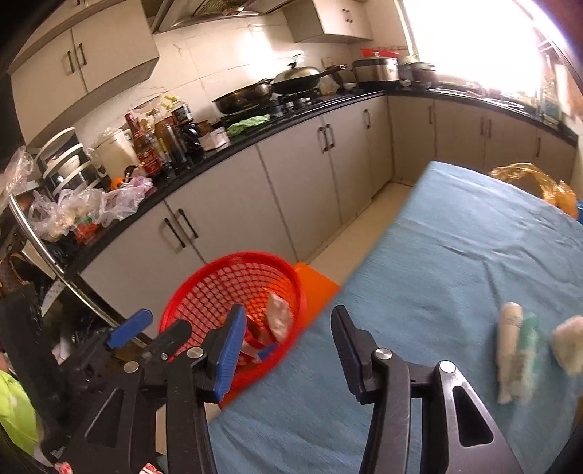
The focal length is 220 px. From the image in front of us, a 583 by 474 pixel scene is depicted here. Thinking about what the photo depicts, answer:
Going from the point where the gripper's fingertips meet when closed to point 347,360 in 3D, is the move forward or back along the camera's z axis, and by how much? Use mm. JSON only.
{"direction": "back", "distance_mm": 47}

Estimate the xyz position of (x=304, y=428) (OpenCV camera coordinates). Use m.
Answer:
(0.015, 0.151, 0.145)

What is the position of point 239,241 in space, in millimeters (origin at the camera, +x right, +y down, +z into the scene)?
(-193, -38, 891)

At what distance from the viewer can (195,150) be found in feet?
2.530

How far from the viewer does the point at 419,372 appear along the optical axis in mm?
67

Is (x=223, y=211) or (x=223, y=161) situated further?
(x=223, y=211)

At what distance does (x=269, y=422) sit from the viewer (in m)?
0.156

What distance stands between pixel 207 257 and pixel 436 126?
5.168 ft

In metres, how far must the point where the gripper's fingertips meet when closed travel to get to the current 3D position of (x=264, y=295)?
0.237

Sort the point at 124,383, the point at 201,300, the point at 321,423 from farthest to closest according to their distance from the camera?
the point at 201,300 → the point at 321,423 → the point at 124,383

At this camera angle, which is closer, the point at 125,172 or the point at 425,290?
the point at 425,290

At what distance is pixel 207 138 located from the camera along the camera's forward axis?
2.258ft

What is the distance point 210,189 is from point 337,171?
0.709 metres

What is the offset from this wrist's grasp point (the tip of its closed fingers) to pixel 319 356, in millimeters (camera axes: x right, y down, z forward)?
(30, 63, 63)

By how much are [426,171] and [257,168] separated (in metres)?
0.613

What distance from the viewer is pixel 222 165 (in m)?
0.710

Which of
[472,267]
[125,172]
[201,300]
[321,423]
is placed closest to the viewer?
[321,423]

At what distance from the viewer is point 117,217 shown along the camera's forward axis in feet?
1.701

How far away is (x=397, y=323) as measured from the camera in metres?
0.193

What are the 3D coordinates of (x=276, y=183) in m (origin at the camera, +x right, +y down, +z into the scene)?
(-0.045, -0.283, 0.900)

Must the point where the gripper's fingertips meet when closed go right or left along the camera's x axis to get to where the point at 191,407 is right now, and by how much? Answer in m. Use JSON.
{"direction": "left", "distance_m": 0.030}

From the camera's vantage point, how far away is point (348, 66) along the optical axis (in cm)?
139.2

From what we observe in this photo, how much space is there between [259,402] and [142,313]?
0.481 ft

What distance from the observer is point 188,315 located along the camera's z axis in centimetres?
32.1

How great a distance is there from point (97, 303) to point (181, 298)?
58.2 centimetres

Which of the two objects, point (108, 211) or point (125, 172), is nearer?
point (108, 211)

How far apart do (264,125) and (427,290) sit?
840 mm
